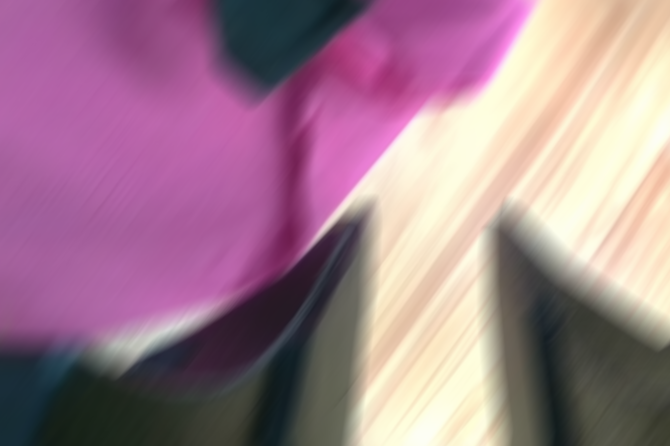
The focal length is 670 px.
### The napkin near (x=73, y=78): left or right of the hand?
left

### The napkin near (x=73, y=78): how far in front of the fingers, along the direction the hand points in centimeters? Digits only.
3.3

